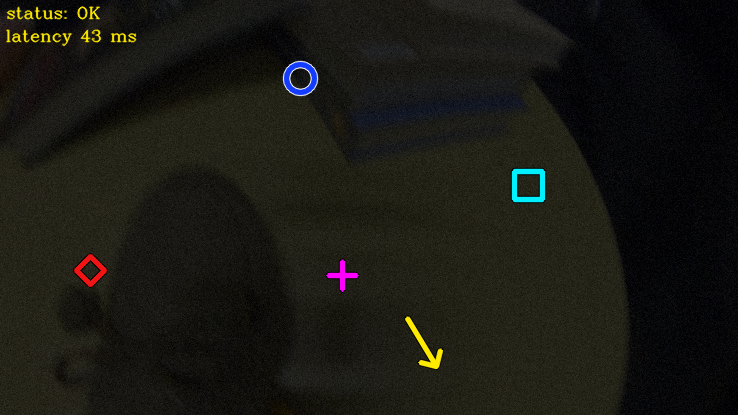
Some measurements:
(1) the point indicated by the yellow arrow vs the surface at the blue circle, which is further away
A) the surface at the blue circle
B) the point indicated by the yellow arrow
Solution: A
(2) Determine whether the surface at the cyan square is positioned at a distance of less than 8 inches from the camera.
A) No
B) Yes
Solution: A
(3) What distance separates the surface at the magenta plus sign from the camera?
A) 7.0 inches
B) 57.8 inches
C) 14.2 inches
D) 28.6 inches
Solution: A
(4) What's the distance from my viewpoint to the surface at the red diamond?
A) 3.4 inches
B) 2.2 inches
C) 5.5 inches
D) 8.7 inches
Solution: C
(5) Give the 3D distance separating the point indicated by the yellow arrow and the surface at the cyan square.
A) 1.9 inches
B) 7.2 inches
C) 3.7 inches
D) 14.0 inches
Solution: B
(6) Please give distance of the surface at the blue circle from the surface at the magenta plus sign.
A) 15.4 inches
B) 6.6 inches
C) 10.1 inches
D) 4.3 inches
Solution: B
